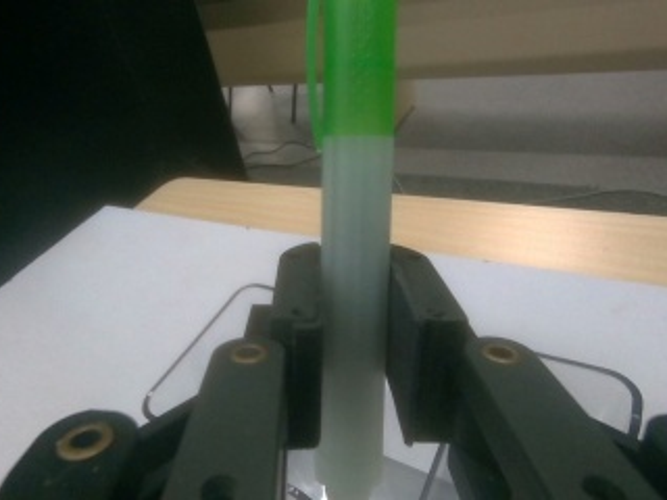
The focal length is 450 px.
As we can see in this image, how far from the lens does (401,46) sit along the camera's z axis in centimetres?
147.2

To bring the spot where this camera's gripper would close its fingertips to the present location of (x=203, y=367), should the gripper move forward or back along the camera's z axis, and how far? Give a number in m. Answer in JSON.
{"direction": "forward", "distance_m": 0.165}

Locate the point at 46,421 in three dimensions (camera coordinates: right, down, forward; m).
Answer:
(-0.176, 0.105, 0.266)

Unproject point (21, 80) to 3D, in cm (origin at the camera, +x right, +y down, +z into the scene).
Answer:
(-52.9, -28.9, 73.5)

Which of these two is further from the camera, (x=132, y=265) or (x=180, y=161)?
(x=180, y=161)

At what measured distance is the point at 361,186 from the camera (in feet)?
0.283

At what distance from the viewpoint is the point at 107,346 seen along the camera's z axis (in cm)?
30.7

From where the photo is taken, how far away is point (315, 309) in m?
0.078

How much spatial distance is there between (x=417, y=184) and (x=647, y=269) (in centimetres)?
136.6

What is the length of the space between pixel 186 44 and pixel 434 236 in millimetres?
956

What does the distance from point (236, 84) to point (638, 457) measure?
1897 millimetres

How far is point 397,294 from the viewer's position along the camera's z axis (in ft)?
0.286

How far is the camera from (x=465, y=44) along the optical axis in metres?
1.404

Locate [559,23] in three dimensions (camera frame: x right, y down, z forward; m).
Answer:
(0.628, -0.630, 1.288)

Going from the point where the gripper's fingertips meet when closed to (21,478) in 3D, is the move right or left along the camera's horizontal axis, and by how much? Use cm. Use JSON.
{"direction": "left", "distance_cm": 3.8}

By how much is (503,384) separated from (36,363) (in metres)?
0.343

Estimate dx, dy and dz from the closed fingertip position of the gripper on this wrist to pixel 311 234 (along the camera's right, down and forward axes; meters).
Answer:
(-0.022, -0.022, 0.286)

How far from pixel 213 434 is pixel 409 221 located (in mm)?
349

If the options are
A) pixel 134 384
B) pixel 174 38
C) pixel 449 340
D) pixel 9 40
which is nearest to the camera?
pixel 449 340

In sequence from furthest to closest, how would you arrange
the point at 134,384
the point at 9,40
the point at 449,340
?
the point at 9,40, the point at 134,384, the point at 449,340

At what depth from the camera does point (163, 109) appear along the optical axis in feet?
3.385

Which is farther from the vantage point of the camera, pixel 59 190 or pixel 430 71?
pixel 430 71

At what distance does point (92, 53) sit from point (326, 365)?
3.204 ft

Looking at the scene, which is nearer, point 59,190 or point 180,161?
point 59,190

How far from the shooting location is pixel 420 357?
0.076 m

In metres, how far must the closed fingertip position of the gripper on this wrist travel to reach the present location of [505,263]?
0.218

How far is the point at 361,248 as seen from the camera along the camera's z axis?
0.288ft
